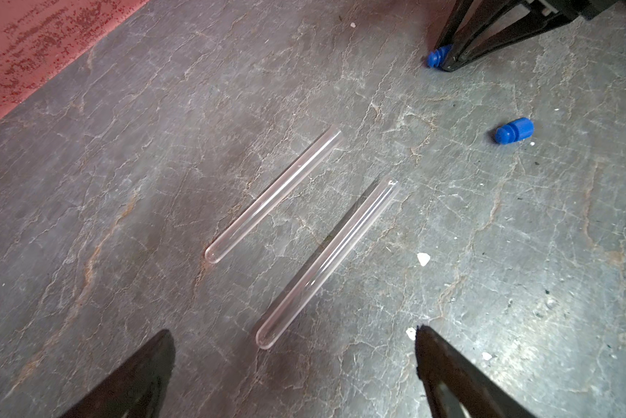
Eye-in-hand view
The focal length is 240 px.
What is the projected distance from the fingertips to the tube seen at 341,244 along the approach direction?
3.7 inches

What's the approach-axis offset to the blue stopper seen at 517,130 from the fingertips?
5.0 inches

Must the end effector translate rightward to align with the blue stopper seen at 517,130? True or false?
true

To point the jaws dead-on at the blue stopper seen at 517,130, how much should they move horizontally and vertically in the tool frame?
right by 6.7 inches, up by 2.0 inches

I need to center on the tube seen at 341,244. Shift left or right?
right

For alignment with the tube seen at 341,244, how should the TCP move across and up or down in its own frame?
right by 1.4 inches, down by 1.0 inches

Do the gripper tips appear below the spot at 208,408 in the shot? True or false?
false

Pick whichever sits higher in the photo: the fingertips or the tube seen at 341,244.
the tube seen at 341,244

